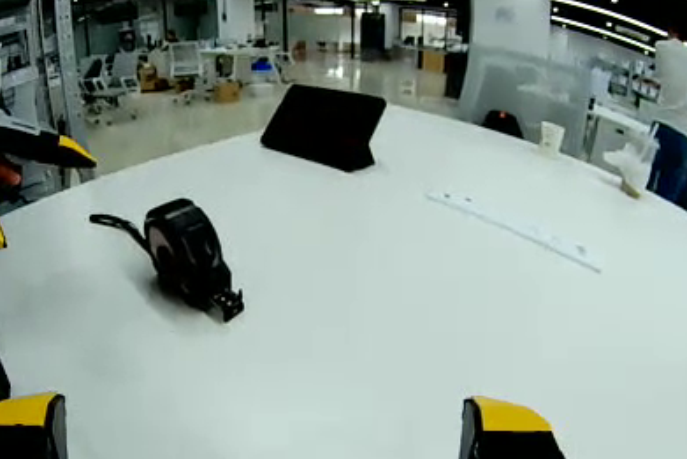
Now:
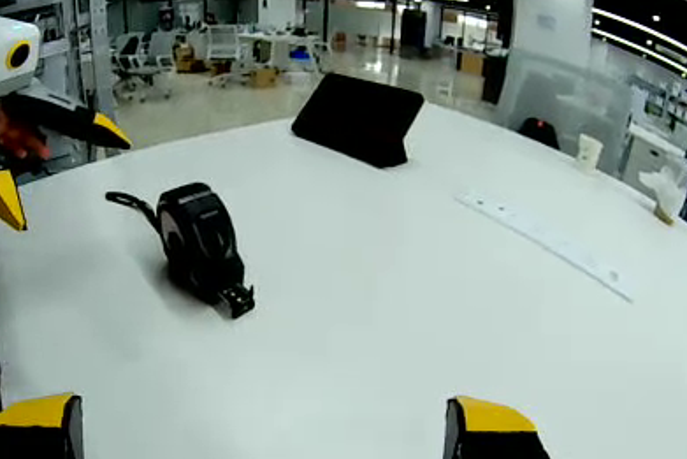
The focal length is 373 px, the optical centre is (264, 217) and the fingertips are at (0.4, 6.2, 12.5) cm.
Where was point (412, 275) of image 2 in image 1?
[388, 269]
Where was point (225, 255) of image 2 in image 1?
[213, 264]
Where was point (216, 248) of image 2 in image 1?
[204, 258]
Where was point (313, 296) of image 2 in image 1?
[297, 296]
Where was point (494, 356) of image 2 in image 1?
[476, 343]
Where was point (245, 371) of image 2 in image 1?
[241, 370]
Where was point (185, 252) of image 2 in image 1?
[175, 263]
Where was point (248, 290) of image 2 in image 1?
[236, 294]
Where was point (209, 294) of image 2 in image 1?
[201, 301]
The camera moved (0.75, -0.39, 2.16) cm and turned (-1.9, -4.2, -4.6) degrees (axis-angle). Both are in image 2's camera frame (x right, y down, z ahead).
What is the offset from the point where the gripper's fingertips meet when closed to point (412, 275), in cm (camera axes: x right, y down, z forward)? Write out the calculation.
Same point in image 1: (388, 269)
Lens distortion: small
With the camera's turn undone = (388, 269) rotated by (1.9, 4.2, 4.6) degrees = (414, 269)
Parallax in y = 269 - 275 = -6 px, too small to triangulate
Depth by eye ≈ 33.3 cm
Right of the camera ≈ 14.0 cm
Down from the camera ≈ 5.5 cm
From the fingertips = (right, down, depth) - fingertips = (14.0, 5.5, 33.3) - (0.4, 6.2, 12.5) = (13.6, -0.7, 20.8) cm
Is that point where the fingertips would close? no
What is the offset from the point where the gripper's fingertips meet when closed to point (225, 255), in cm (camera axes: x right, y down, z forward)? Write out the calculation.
Same point in image 1: (213, 264)
Lens distortion: too large to triangulate
Depth by eye ≈ 29.5 cm
Right of the camera = (x - centre x) · depth / focal length = (225 - 264) · 29.5 / 373 = -3.1 cm
Down from the camera = (y - centre y) · depth / focal length = (255 - 217) · 29.5 / 373 = 3.0 cm
From the fingertips = (right, down, depth) - fingertips = (-3.1, 3.0, 29.5) - (0.4, 6.2, 12.5) = (-3.5, -3.2, 17.0) cm
Is that point where the fingertips would close? no
